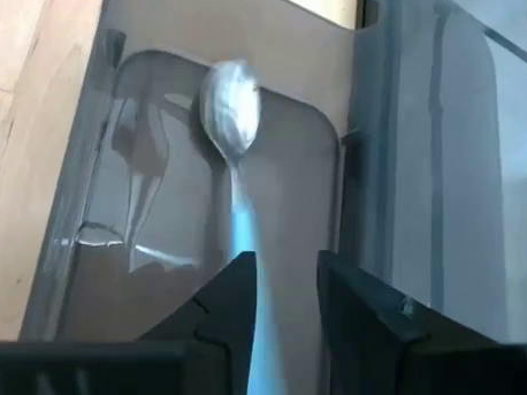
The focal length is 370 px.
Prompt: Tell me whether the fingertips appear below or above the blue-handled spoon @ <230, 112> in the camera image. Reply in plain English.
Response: The fingertips appear below the blue-handled spoon @ <230, 112> in the camera image.

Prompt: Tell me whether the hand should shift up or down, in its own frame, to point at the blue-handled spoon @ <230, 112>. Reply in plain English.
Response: Shift up.

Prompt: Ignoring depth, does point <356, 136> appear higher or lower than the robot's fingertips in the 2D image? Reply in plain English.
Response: In the 2D image, point <356, 136> appears higher than the robot's fingertips.

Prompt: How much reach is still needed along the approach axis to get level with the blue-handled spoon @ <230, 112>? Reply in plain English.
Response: 7.4 centimeters along the approach axis.

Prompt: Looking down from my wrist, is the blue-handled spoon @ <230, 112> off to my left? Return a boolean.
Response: True

